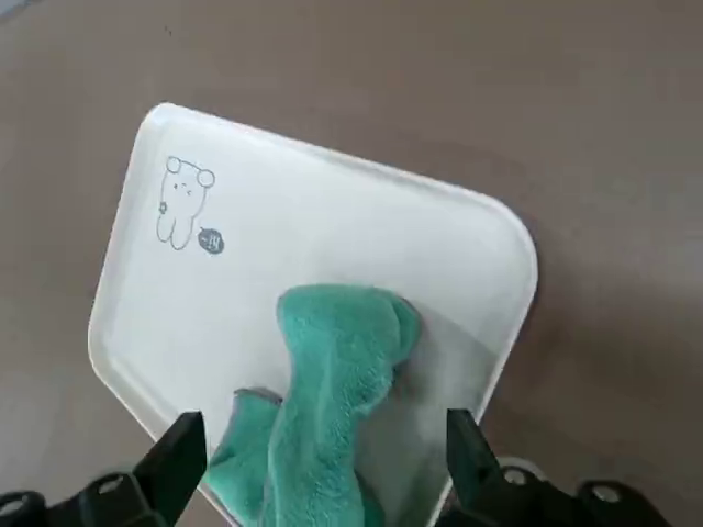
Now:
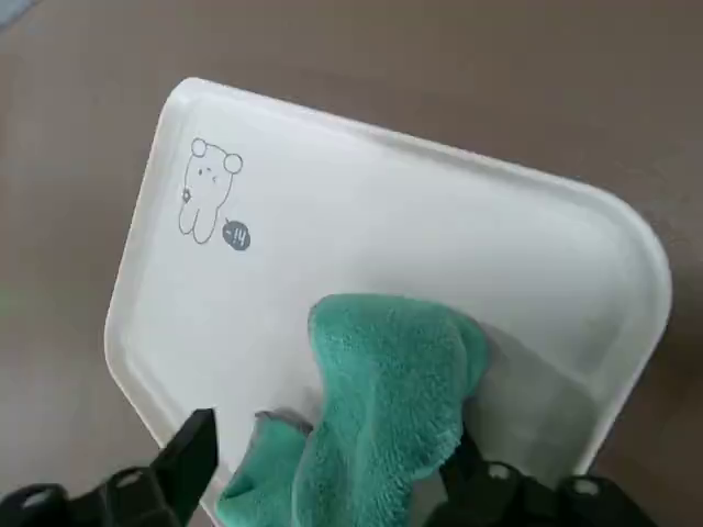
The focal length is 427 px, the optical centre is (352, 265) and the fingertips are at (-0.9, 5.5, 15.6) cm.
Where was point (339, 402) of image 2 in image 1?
[303, 373]
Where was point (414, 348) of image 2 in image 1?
[358, 320]
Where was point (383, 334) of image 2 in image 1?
[335, 311]
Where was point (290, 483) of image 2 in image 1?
[266, 445]
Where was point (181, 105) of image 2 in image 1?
[156, 127]
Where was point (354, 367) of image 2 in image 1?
[314, 341]
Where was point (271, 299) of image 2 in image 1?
[243, 293]
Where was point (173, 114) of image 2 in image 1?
[148, 135]
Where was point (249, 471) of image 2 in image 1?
[232, 442]
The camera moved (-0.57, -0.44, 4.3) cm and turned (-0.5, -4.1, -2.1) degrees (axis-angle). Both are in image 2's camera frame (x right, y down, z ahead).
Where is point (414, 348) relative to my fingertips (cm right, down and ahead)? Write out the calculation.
Match in image 1: (358, 320)
Lens distortion: small
With the camera's turn undone = (358, 320) rotated by (0.5, 4.1, 2.1) degrees = (387, 317)
Parallax in y = 317 - 348 = -31 px
Pixels from centre = 317 - 265 = 52 px
Depth = (focal length * move down - pixels from centre * move ahead) / parallax = (427 * (-0.44) - 52 * 4.3) / (-31) = (-187.88 - 223.6) / (-31) = -411.48 / (-31) = 13.3 cm
Right of the camera = (x - centre x) * depth / focal length = (414 - 352) * 13.3 / 427 = 1.9 cm
Down from the camera = (y - centre y) * depth / focal length = (348 - 265) * 13.3 / 427 = 2.6 cm
Offset = (right, down, depth) - fingertips = (1.9, 2.6, 13.3) - (-0.9, 5.5, 15.6) = (2.8, -2.9, -2.3) cm
Would the fingertips close on that exact spot? no
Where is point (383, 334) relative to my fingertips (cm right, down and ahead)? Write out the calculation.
Match in image 1: (335, 311)
Lens distortion: small
With the camera's turn undone = (335, 311) rotated by (0.5, 4.1, 2.1) degrees = (364, 307)
Parallax in y = 307 - 334 = -27 px
Pixels from centre = 307 - 265 = 42 px
Depth = (focal length * move down - pixels from centre * move ahead) / parallax = (427 * (-0.44) - 42 * 4.3) / (-27) = (-187.88 - 180.6) / (-27) = -368.48 / (-27) = 13.6 cm
Right of the camera = (x - centre x) * depth / focal length = (383 - 352) * 13.6 / 427 = 1.0 cm
Down from the camera = (y - centre y) * depth / focal length = (334 - 265) * 13.6 / 427 = 2.2 cm
Offset = (right, down, depth) - fingertips = (1.0, 2.2, 13.6) - (-0.9, 5.5, 15.6) = (1.9, -3.3, -2.0) cm
Would the fingertips close on that exact spot? no
